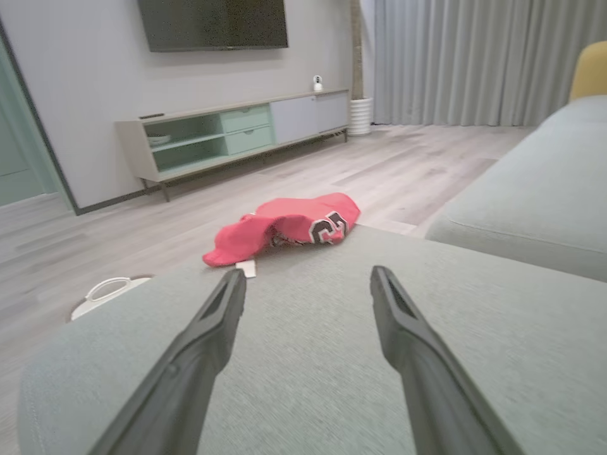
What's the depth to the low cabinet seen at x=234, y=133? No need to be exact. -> 8 feet
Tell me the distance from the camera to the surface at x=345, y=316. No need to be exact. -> 1 foot
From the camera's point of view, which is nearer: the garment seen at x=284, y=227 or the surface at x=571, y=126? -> the garment seen at x=284, y=227
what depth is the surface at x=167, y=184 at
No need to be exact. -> 8 feet
